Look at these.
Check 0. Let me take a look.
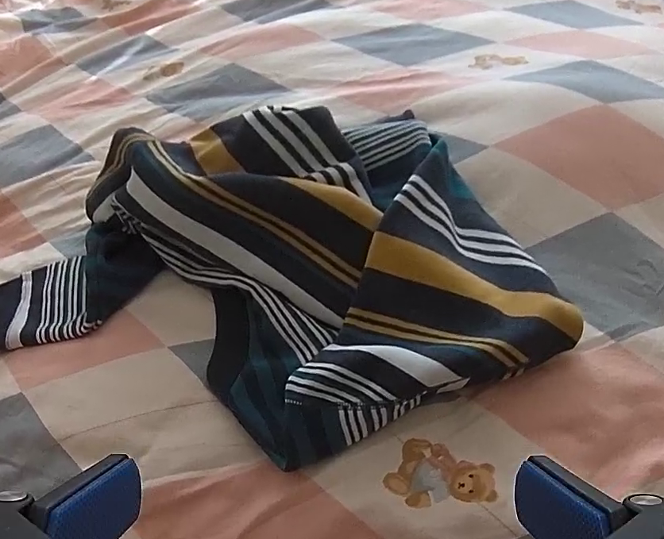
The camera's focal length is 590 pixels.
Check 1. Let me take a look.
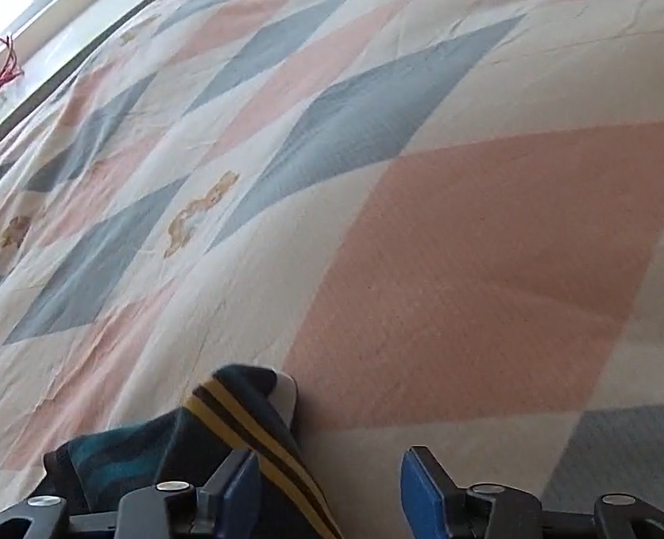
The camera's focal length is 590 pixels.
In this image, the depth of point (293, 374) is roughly two hundred fifty-one millimetres.
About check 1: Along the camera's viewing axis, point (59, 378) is four hundred sixteen millimetres out.
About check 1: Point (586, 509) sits one hundred seventy-seven millimetres from the camera.
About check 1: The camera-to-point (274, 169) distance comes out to three hundred fifty-four millimetres.
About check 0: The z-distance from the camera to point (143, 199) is five hundred eight millimetres.
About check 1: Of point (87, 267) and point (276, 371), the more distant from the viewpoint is point (87, 267).
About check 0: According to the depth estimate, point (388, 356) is three hundred ninety-nine millimetres from the camera.
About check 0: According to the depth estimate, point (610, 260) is four hundred ninety-seven millimetres from the camera.
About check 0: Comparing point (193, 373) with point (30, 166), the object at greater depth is point (30, 166).
